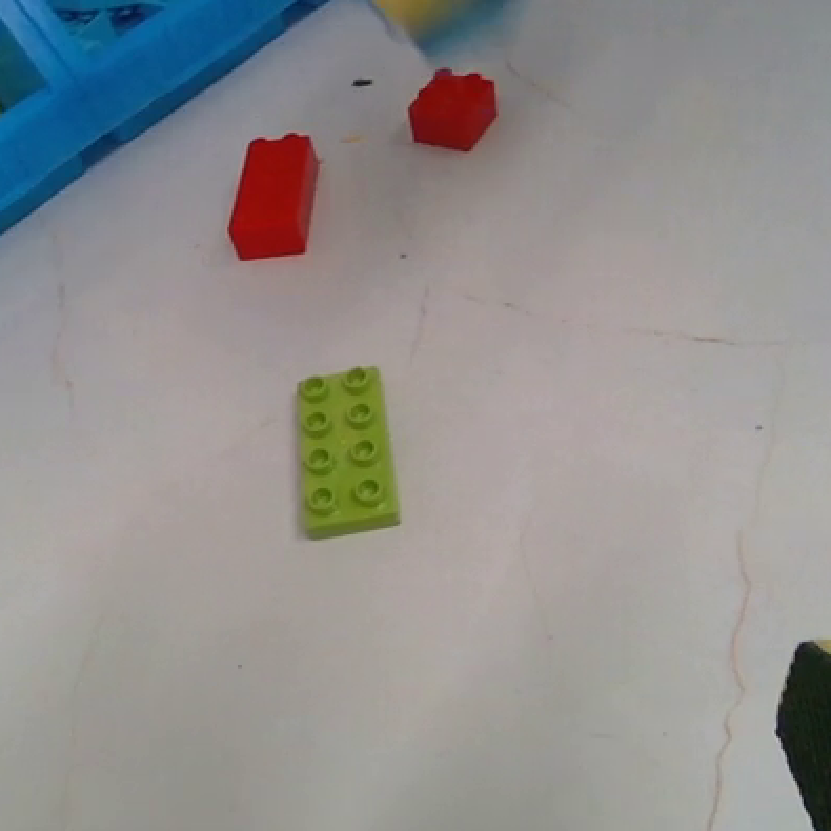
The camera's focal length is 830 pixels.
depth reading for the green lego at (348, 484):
28.2 centimetres.
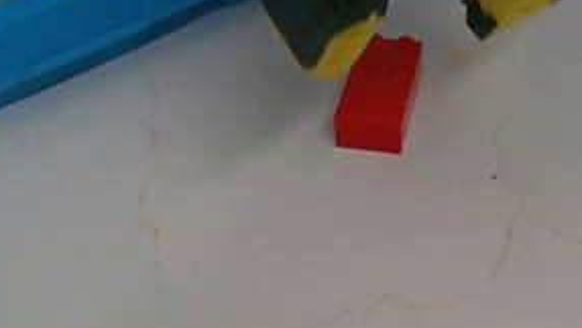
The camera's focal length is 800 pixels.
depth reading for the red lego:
36.7 centimetres.
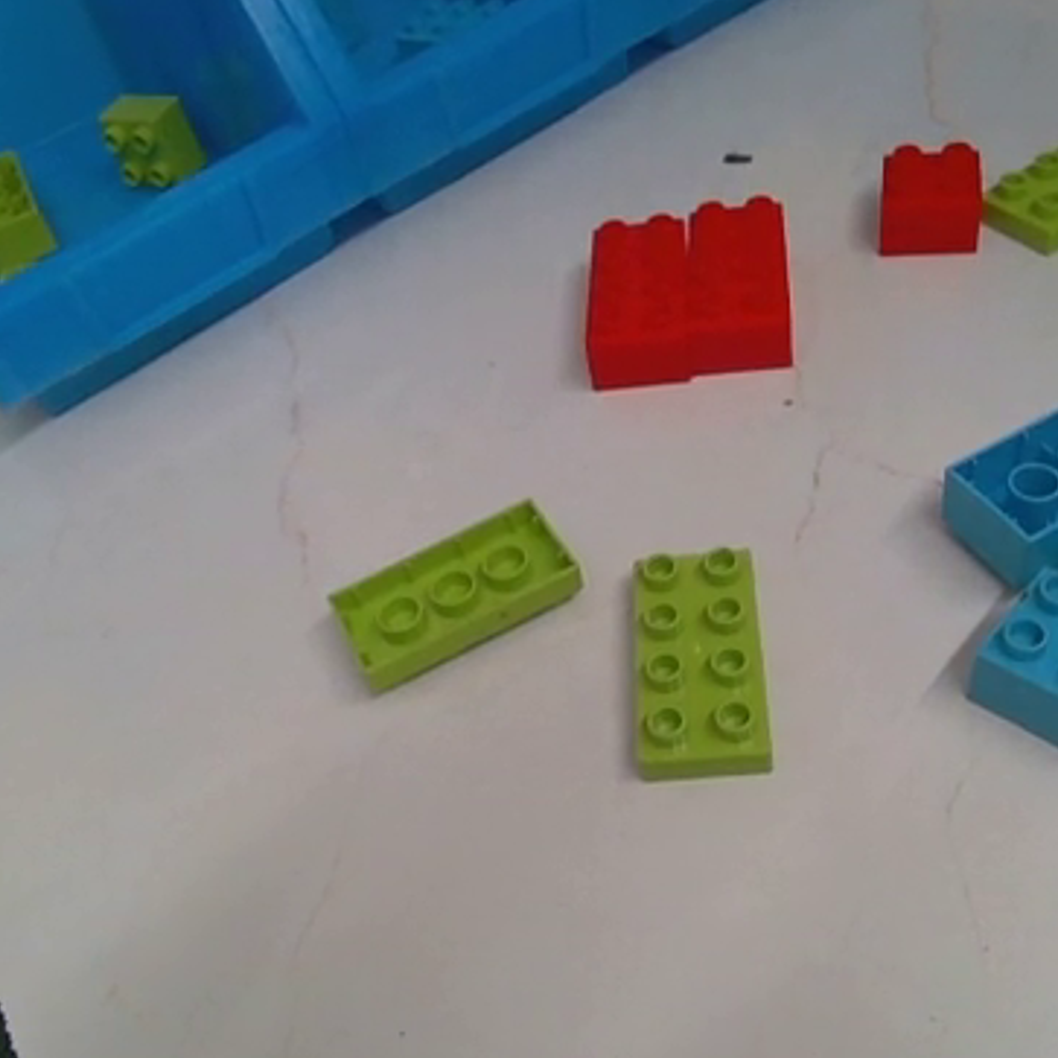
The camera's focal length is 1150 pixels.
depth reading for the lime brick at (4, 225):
45.4 centimetres.
